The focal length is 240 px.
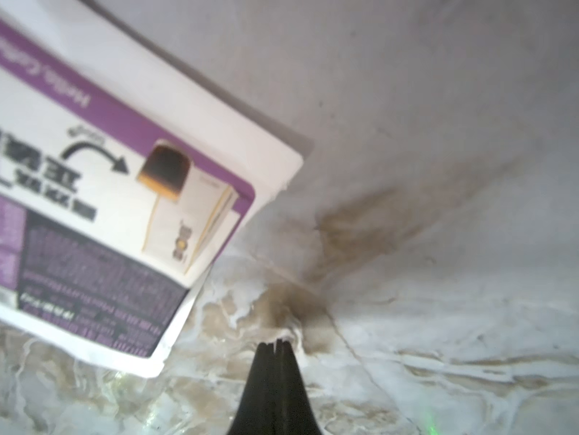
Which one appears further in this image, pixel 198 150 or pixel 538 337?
pixel 538 337

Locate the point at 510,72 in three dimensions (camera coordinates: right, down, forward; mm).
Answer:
(49, -30, 57)

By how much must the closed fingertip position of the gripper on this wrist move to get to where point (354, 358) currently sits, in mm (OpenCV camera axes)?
(34, 9, 16)

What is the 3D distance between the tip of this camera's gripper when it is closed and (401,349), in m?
0.054

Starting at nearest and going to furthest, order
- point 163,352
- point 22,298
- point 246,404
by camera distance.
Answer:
point 246,404 → point 22,298 → point 163,352

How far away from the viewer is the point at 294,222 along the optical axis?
0.078 metres

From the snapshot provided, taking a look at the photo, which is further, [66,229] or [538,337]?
[538,337]

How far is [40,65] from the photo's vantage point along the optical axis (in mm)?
52

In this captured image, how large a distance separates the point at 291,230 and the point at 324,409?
0.110 m

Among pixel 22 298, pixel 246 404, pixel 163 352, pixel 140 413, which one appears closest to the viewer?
pixel 246 404

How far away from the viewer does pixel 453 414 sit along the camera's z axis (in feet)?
0.428

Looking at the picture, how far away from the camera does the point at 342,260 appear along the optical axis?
85 mm

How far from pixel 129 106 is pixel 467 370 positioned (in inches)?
6.17

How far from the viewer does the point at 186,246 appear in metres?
0.077

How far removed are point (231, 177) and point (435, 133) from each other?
0.055 m

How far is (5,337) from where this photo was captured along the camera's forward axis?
0.119m

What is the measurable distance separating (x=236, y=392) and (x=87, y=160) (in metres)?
0.128

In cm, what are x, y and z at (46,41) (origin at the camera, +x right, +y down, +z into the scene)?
(-5.7, -3.8, 5.3)

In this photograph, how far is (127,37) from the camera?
0.176 ft

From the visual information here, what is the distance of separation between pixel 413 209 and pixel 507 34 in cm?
4.1

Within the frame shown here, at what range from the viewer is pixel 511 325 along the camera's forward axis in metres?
0.097

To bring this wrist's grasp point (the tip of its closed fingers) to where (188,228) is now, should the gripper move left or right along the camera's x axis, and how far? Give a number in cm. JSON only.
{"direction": "left", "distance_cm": 2.6}

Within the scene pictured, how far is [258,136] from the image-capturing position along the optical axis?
2.55 inches

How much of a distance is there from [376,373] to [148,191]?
120 mm

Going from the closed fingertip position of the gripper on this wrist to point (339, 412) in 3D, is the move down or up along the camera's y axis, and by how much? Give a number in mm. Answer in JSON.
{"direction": "down", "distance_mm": 49}

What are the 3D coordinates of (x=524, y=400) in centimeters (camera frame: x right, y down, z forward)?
(10.9, 7.9, 12.1)

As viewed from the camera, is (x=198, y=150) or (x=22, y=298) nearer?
(x=198, y=150)
